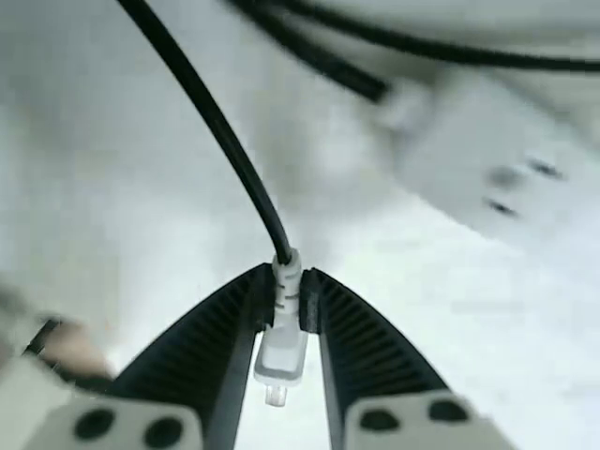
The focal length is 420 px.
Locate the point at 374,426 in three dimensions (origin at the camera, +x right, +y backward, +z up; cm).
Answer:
(1.2, -7.4, -3.5)

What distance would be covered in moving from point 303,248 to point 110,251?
0.07 meters

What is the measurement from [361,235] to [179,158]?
0.198ft

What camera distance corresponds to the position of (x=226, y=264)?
0.483 feet

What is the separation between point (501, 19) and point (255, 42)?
0.06 meters

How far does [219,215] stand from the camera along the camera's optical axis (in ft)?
0.45

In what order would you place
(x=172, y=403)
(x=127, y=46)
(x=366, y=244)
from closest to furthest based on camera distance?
(x=172, y=403) < (x=127, y=46) < (x=366, y=244)

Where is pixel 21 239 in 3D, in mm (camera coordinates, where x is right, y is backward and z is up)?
(-106, -156, -5)

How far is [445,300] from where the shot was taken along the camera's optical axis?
141 mm

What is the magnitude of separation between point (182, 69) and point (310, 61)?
2.8 cm

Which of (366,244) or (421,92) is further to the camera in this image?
(366,244)

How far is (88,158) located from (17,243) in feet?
0.18

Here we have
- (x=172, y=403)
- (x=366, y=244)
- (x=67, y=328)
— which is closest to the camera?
(x=172, y=403)

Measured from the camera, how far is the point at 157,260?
0.495ft

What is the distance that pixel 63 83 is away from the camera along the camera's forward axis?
0.12 meters

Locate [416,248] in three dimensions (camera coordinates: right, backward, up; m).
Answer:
(0.034, -0.132, -0.007)

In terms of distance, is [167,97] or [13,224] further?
[13,224]

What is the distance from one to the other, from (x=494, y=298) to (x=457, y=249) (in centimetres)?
2.3

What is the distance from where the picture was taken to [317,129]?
115mm

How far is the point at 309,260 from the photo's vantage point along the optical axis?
141mm

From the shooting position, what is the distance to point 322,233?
134 mm

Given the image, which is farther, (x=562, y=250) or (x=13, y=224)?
(x=13, y=224)

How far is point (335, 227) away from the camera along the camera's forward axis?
13.2cm
